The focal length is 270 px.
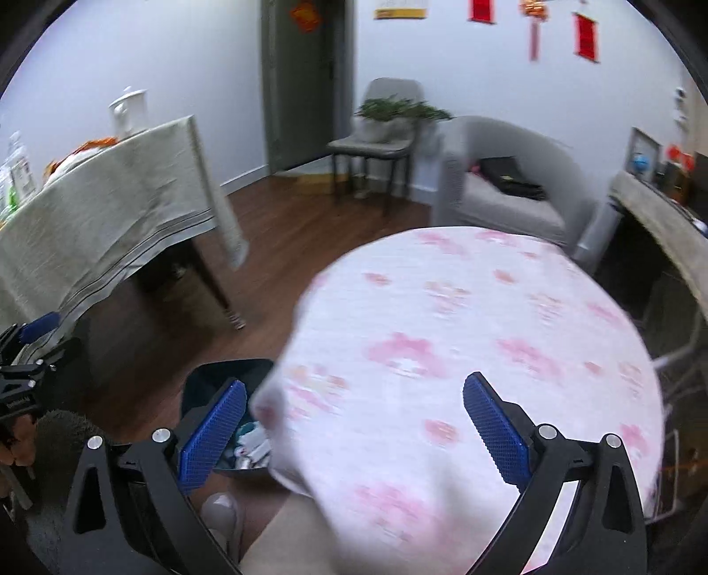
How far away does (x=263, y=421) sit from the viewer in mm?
285

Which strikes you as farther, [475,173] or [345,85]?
[345,85]

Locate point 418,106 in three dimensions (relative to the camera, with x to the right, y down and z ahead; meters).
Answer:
(0.344, -1.024, 1.157)

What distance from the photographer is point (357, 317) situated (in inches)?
10.61

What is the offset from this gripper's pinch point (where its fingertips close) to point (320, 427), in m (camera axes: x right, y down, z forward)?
(-0.026, 0.061, 0.057)

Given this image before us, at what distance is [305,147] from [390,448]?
275.7 centimetres

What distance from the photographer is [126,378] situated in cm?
71.9

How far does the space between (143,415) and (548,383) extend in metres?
1.028

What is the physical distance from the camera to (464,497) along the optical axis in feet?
0.468

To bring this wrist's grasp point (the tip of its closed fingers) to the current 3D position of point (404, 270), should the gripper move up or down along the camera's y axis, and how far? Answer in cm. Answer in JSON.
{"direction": "up", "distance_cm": 7.0}

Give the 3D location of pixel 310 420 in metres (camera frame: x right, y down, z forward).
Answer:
(-0.033, 0.093, 0.190)

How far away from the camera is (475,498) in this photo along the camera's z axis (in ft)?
0.461

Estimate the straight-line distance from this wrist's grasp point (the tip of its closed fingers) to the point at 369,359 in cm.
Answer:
10.6

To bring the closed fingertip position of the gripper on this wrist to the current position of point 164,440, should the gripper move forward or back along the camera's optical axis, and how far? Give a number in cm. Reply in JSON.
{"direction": "back", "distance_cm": 6.9}

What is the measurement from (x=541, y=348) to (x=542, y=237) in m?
0.933

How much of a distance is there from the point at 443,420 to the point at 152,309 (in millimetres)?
1260

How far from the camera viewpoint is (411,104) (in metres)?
1.190

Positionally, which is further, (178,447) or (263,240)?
(263,240)

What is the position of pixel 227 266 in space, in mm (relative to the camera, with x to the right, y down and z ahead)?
(-602, -149, 1194)

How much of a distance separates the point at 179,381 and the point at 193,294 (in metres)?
0.447

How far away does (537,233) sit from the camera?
0.906 metres

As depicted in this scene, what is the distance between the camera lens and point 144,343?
0.847m

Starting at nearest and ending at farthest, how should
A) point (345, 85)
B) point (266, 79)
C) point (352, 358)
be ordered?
point (352, 358), point (266, 79), point (345, 85)

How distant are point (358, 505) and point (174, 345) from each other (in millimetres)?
984

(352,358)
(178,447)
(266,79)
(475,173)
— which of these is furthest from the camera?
(266,79)

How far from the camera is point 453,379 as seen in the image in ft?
0.713
